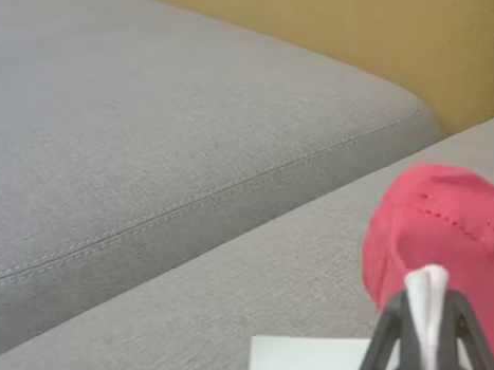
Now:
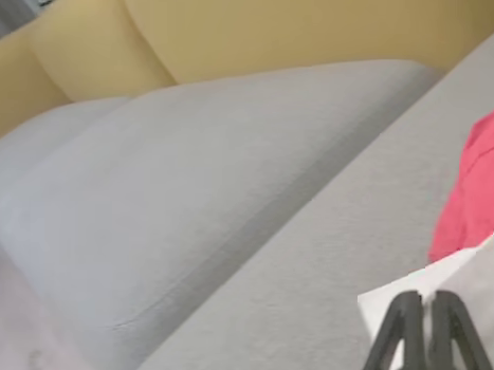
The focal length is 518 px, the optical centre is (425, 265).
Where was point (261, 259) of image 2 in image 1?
[181, 304]
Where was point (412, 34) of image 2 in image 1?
[423, 66]
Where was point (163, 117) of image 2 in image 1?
[100, 25]
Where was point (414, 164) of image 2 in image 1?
hidden
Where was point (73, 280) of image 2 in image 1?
out of view
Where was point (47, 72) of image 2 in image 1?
out of view
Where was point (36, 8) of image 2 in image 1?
out of view
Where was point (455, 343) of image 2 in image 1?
on the gripper
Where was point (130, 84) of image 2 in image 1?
out of view
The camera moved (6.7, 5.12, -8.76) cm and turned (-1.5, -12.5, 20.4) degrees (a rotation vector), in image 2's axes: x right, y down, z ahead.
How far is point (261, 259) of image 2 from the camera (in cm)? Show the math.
Match in image 1: (181, 304)
Lens distortion: small
With the camera's turn undone = (181, 304) rotated by (1.5, 12.5, -20.4) degrees = (330, 346)
Shift in y = 346 - 259 = 87 px
Pixels from centre = 346 - 265 = 81 px
Depth = (focal length · move down - pixels from centre · move ahead) / shift = (518 · 5.12 - 81 · (-8.76)) / 87 = (2652.16 - (-709.56)) / 87 = 3361.72 / 87 = 38.6 cm
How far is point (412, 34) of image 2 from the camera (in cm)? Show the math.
Match in image 1: (423, 66)
Lens distortion: small
With the camera's turn undone = (423, 66) rotated by (1.5, 12.5, -20.4) degrees = (462, 42)
Shift in x = 462 - 412 = 50 px
Pixels from centre = 462 - 425 = 37 px
Depth = (focal length · move right - pixels from centre · move ahead) / shift = (518 · 6.7 - 37 · (-8.76)) / 50 = (3470.6 - (-324.12)) / 50 = 3794.72 / 50 = 75.9 cm
